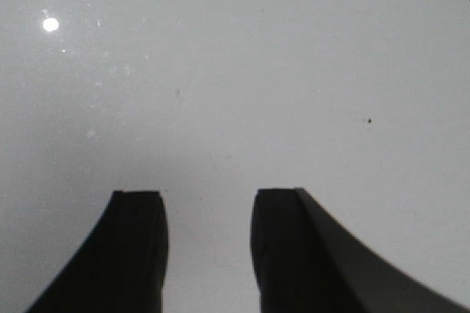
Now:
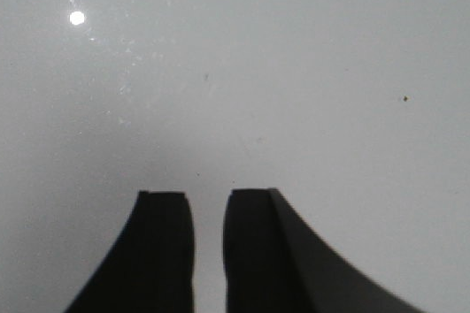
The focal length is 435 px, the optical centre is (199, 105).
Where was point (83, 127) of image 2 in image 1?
[51, 139]
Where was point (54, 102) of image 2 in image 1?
[22, 112]
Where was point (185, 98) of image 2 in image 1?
[156, 113]
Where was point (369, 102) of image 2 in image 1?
[336, 122]
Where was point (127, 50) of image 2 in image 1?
[100, 63]
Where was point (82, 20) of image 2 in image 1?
[55, 31]
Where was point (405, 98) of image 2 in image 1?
[369, 120]
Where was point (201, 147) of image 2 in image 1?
[171, 162]
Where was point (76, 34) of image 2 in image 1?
[48, 44]
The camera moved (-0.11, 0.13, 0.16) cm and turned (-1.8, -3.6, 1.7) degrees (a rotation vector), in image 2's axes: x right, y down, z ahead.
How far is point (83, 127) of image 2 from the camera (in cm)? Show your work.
Match in image 1: (51, 139)
Lens distortion: small
Corrected for the turn = (51, 139) rotated by (1.8, 3.6, -1.7) degrees = (82, 129)
Disparity in y = 129 − 127 = 2 px, too small to triangulate
Estimated depth ≈ 31.4 cm
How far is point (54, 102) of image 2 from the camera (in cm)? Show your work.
Match in image 1: (22, 112)
Lens distortion: small
Corrected for the turn = (22, 112) rotated by (1.8, 3.6, -1.7) degrees = (53, 103)
Disparity in x = 53 − 54 = -1 px, too small to triangulate
Estimated depth ≈ 32.0 cm
